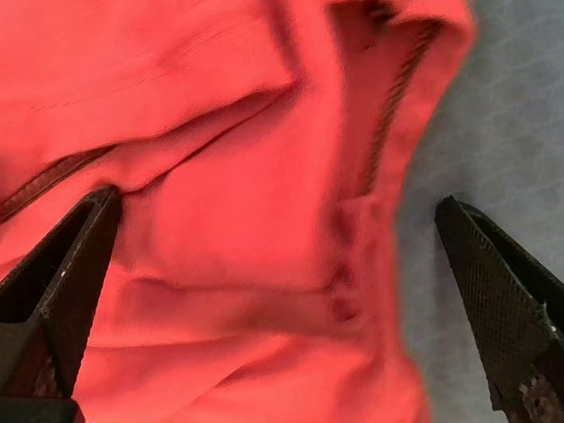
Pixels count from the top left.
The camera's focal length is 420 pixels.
Q: distance from camera to the spot at [391, 76]?
A: 10.1 centimetres
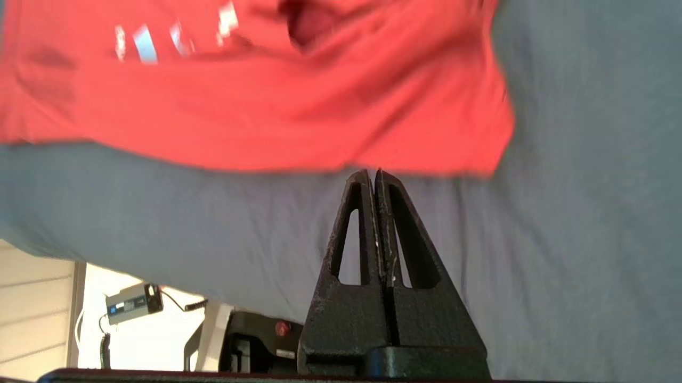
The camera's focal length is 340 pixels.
Q: distance from camera to the spot at [334, 159]?
A: 23.3 centimetres
